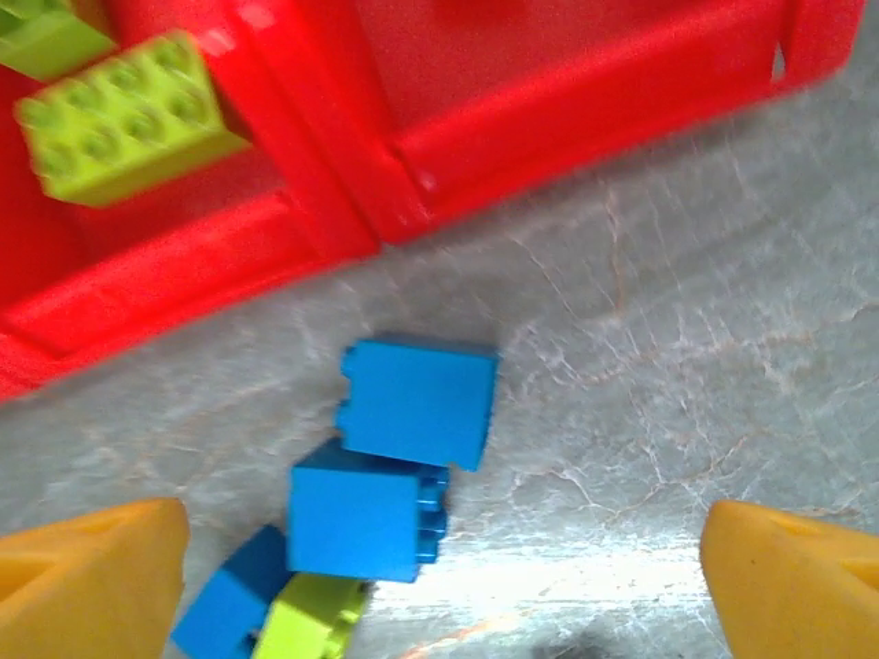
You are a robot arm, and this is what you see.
(1) If this image were mirrored top-to-bottom, would the lime green brick at [127, 126] then be to the left or right of the blue lego at [367, 514]?
Solution: left
(2) Moving from the blue lego at [367, 514] to the blue brick at [230, 610], does the horizontal pixel coordinate increase?
Solution: no
(3) If the gripper must move toward the lime green brick at [127, 126], should it shift right or left in the camera image?
Solution: left
(4) If the gripper's lateral error is its position minus the blue brick at [230, 610]'s, with rightward positive in the camera view, is that error negative or positive?
Solution: positive
